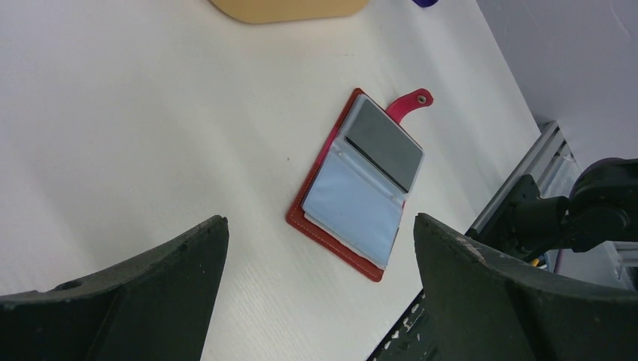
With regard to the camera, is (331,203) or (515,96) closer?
(331,203)

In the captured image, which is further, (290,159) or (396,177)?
(396,177)

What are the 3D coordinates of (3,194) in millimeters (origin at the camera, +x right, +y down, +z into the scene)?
(-164, 7, 165)

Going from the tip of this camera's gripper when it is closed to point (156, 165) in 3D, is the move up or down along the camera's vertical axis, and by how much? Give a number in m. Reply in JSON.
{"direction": "up", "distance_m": 0.029}

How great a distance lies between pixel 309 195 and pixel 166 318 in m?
0.17

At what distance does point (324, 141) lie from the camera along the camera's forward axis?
28.9cm

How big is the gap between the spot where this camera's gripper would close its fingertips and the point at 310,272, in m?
0.12

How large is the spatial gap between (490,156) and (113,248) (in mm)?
441

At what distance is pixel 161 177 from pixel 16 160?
0.229 ft

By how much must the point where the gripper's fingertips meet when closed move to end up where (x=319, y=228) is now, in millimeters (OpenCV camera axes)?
(-2, 19, 111)

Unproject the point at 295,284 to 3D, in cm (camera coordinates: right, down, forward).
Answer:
(-2.2, 7.7, 24.3)

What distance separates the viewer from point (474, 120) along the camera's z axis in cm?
44.2

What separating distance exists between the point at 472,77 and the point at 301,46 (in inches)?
11.37

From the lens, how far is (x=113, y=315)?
0.07 metres

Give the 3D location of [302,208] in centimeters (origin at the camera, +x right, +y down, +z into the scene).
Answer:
(-1.7, 2.1, 25.6)

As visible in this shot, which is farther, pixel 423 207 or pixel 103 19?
pixel 423 207

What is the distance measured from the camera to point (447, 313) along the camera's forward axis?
10.8 centimetres

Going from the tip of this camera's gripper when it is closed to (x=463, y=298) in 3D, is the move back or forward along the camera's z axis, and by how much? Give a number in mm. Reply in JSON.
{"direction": "back", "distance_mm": 54}

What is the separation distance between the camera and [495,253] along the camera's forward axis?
0.316ft

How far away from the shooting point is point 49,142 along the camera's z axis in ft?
0.59

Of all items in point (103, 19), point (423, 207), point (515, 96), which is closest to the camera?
point (103, 19)

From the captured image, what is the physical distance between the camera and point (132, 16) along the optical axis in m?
0.22

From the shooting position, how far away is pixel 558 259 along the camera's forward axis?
484 millimetres

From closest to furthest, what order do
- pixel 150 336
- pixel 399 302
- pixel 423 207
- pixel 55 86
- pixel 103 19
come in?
pixel 150 336, pixel 55 86, pixel 103 19, pixel 399 302, pixel 423 207

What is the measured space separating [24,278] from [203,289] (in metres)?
0.12

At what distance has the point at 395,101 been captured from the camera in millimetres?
344
